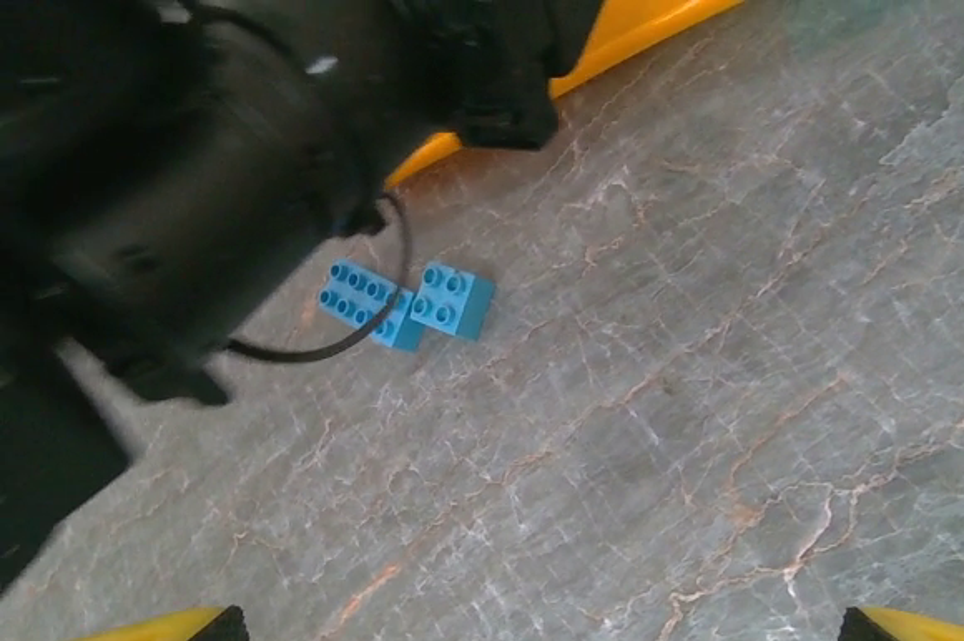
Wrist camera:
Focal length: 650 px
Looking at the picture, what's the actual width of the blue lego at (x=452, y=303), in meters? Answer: approx. 0.04 meters
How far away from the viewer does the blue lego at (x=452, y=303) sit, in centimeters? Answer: approx. 33 centimeters
